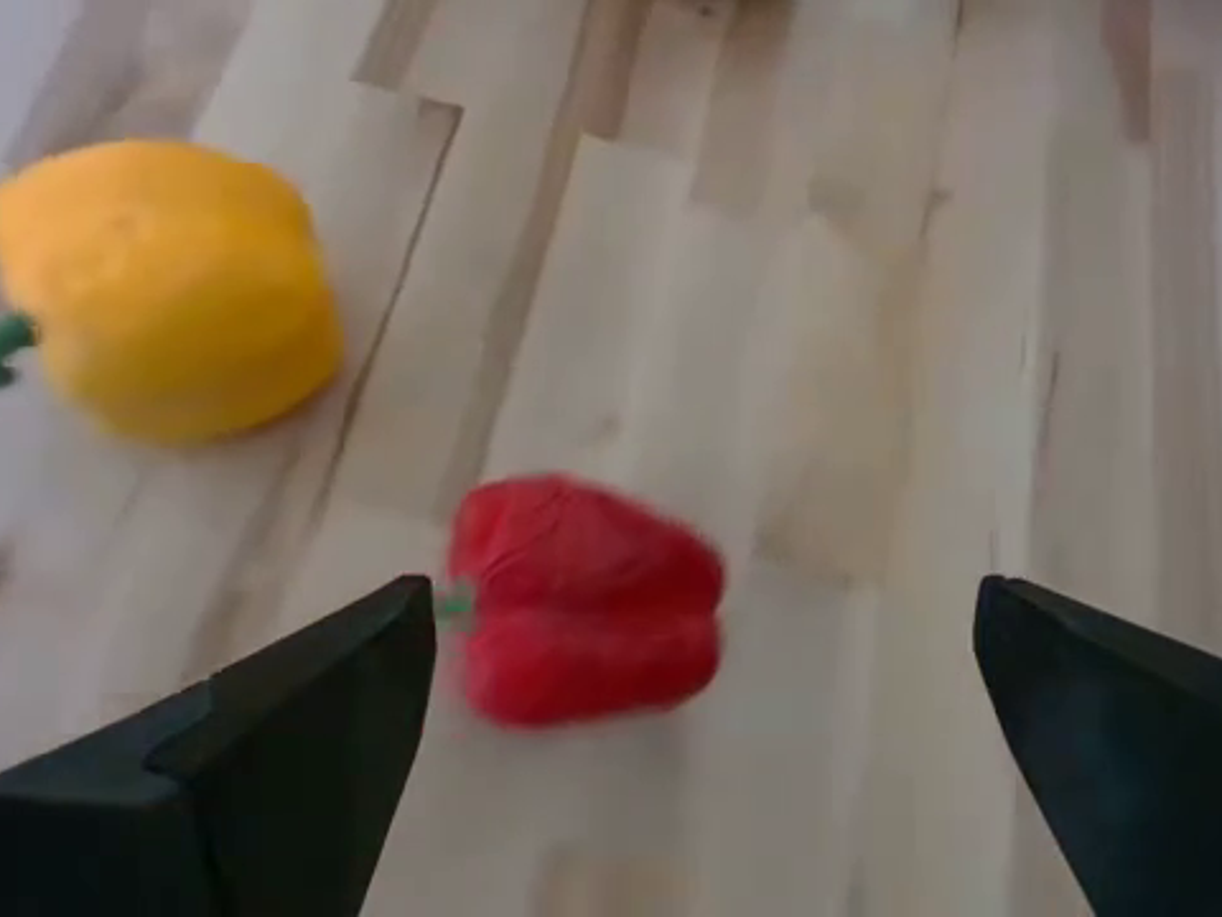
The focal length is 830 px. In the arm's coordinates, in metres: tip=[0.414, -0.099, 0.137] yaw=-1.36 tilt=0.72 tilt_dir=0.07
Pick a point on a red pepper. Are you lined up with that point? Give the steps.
Red pepper: pixel (581, 599)
Where the gripper would land, going straight down: (632, 686)
Gap right in the image ≈ -0.013 m
Gap up in the image ≈ 0.018 m
Image right, in the arm's axes = (cos(yaw), sin(yaw)) = (cos(-1.36), sin(-1.36)) = (0.209, -0.978)
Image up, in the arm's axes = (-sin(yaw), cos(yaw)) = (0.978, 0.209)
Move = gap right × image right + gap up × image up = -0.013 × (0.209, -0.978) + 0.018 × (0.978, 0.209) = (0.015, 0.016) m
Goal = tip + move = (0.414, -0.099) + (0.015, 0.016) = (0.429, -0.083) m
Length of the move = √(0.015² + 0.016²) = 0.022 m
Lined up (within 0.02 m)? 0.022 ≥ 0.02, so no
